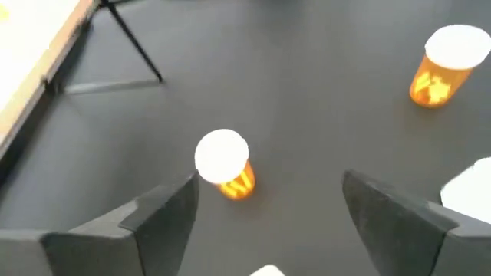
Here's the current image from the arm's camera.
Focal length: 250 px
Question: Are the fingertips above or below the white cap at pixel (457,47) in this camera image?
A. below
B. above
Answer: A

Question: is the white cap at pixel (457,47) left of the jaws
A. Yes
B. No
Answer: B

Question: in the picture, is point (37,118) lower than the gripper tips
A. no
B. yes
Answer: A

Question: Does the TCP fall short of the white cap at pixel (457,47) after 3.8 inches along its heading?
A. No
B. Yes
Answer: B

